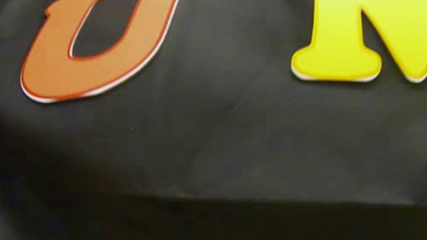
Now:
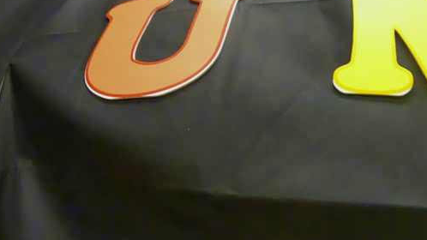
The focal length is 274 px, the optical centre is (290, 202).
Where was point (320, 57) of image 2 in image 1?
[277, 40]
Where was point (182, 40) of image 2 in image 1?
[122, 30]
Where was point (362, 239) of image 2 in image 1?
[328, 239]
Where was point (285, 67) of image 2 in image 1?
[236, 52]
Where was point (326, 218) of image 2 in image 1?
[288, 219]
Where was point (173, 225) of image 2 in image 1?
[128, 235]
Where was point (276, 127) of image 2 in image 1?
[228, 121]
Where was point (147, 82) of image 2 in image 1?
[84, 80]
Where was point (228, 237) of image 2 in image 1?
out of view
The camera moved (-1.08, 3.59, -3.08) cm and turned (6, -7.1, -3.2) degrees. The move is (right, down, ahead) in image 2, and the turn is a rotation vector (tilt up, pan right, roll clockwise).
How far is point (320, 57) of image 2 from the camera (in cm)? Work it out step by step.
Match in image 1: (277, 40)
Lens distortion: too large to triangulate
Estimated depth ≈ 35.4 cm
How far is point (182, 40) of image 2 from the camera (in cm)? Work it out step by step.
Match in image 1: (122, 30)
Lens distortion: too large to triangulate
Estimated depth ≈ 37.2 cm
